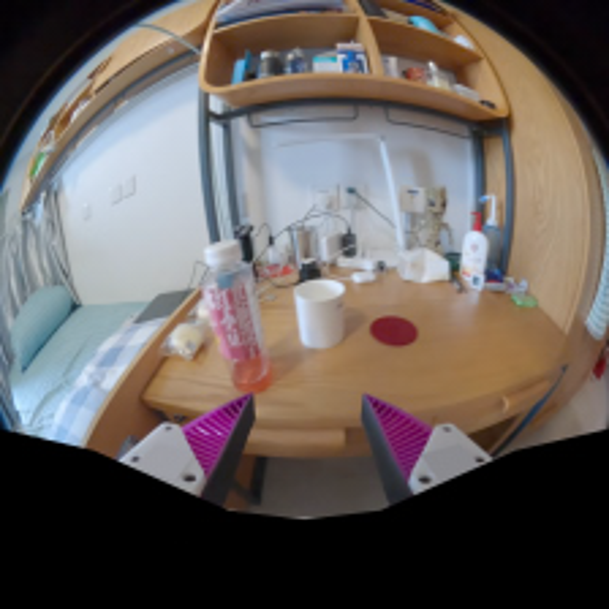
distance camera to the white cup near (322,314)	332 millimetres.
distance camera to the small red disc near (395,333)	382 millimetres.
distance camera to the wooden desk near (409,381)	284 millimetres.
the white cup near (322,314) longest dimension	106 millimetres.
